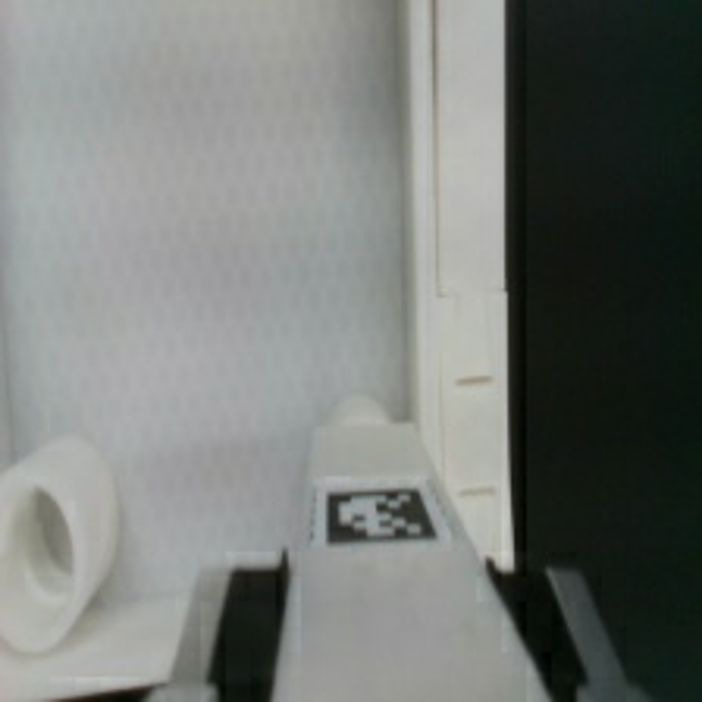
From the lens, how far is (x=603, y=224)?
0.598ft

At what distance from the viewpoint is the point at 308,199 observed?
0.175 meters

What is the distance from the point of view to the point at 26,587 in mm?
166

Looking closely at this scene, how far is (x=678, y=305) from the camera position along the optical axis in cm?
18.5

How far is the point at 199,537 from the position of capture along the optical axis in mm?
180

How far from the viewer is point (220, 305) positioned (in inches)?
6.92

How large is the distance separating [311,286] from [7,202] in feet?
0.345

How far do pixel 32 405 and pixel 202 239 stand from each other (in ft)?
0.223

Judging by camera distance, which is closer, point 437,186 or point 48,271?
point 437,186

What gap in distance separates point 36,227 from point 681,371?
9.24 inches

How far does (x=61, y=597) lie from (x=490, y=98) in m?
0.169

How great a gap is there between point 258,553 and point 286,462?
0.85 inches

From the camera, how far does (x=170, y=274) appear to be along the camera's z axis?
0.572ft

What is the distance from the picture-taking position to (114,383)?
175 millimetres

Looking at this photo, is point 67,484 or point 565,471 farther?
point 565,471

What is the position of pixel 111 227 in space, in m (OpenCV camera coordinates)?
(-0.085, -0.023, 0.172)

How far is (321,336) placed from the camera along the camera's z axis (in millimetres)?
178

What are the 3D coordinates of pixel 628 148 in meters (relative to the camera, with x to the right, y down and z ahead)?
(0.099, -0.040, 0.181)

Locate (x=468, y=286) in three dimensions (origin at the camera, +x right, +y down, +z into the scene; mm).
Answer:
(35, -10, 152)

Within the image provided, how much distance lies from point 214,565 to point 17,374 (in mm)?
78
